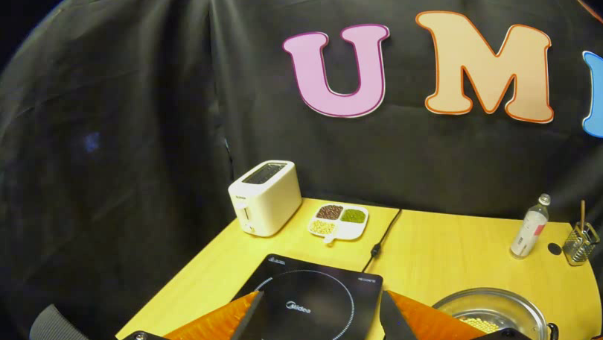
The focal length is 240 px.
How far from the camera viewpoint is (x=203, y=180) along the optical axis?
0.781 m

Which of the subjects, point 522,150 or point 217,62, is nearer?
point 522,150

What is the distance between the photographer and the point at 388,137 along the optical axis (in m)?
0.569

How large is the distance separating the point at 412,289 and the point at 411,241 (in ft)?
0.510

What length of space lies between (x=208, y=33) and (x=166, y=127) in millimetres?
429

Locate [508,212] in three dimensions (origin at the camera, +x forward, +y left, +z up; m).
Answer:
(0.474, -0.583, -0.118)

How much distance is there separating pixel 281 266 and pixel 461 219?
1.643 feet

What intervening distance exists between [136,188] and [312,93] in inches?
22.45

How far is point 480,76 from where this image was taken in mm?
383

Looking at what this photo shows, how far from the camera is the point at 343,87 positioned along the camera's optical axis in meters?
0.572

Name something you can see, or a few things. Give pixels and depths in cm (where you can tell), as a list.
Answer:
- black induction cooktop (313, 316): 31.7 cm
- plastic bottle (530, 227)
- white toaster (265, 197): 57.8 cm
- pot (492, 312): 24.3 cm
- wire holder (580, 243)

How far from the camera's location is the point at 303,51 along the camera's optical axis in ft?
1.894

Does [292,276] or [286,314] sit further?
[292,276]

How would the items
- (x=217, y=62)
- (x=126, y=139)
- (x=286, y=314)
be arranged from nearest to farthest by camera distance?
(x=286, y=314) → (x=126, y=139) → (x=217, y=62)

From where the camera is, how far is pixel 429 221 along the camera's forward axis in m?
0.562

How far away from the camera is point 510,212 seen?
18.52 inches

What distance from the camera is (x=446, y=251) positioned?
446 millimetres

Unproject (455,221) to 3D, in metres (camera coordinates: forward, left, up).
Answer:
(0.531, -0.418, -0.150)
